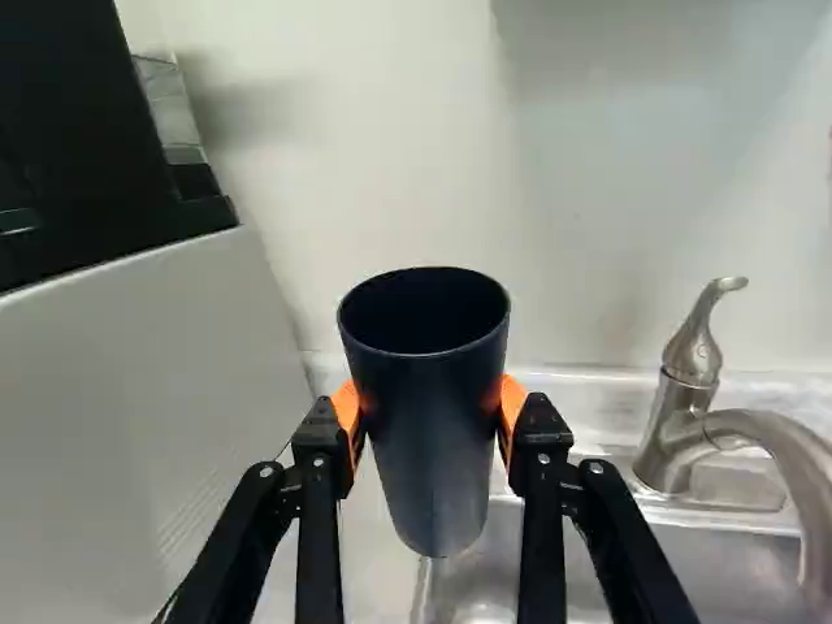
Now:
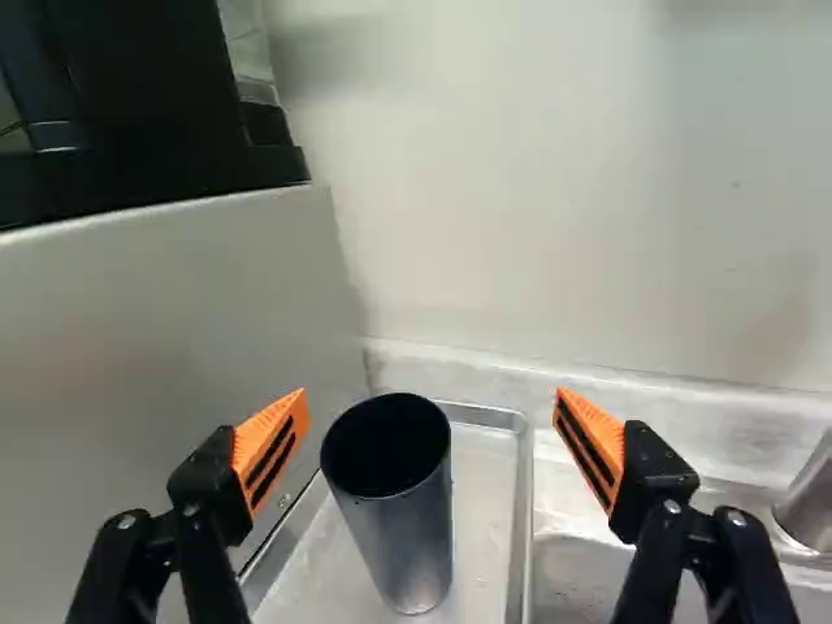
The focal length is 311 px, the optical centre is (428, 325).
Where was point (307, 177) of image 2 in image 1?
[236, 222]
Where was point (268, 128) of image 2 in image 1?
[198, 182]
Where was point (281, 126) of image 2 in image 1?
[210, 180]
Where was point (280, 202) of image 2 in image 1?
[210, 247]
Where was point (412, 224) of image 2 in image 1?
[338, 252]
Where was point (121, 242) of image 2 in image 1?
[74, 298]
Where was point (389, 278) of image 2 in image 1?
[323, 299]
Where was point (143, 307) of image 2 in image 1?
[95, 347]
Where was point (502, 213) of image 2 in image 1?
[410, 242]
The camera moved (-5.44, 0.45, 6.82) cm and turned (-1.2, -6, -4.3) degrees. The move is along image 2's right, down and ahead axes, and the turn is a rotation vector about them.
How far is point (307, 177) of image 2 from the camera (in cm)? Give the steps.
In image 1: (236, 222)
Lens distortion: small
Without the rotation = (236, 222) rotated by (1.2, 6, 4.3) degrees = (285, 208)
Parallax in y = 208 − 177 = 31 px
Pixels from centre = 208 − 325 = -117 px
Depth = (focal length × move down − pixels from centre × move ahead) / parallax = (311 × 0.45 − (-117) × 6.82) / 31 = (139.95 − (-797.94)) / 31 = 937.89 / 31 = 30.3 cm
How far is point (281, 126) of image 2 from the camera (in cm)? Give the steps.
In image 1: (210, 180)
Lens distortion: small
Without the rotation = (210, 180) rotated by (1.2, 6, 4.3) degrees = (264, 167)
Parallax in y = 167 − 126 = 41 px
Pixels from centre = 167 − 325 = -158 px
Depth = (focal length × move down − pixels from centre × move ahead) / parallax = (311 × 0.45 − (-158) × 6.82) / 41 = (139.95 − (-1077.56)) / 41 = 1217.51 / 41 = 29.7 cm
